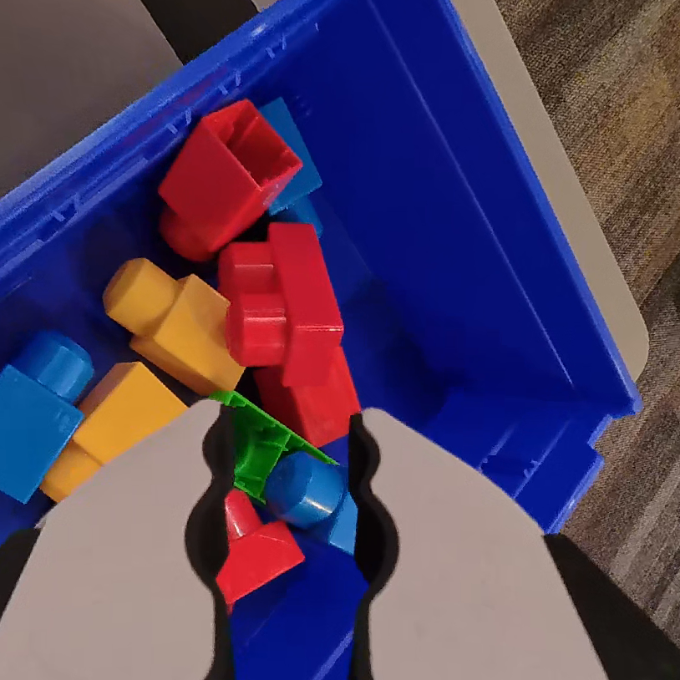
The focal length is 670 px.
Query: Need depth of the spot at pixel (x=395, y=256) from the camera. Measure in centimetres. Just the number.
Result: 33.5
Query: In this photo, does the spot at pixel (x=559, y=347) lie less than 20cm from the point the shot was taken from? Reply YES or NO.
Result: NO.
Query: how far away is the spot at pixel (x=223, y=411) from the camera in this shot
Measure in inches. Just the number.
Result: 4.8
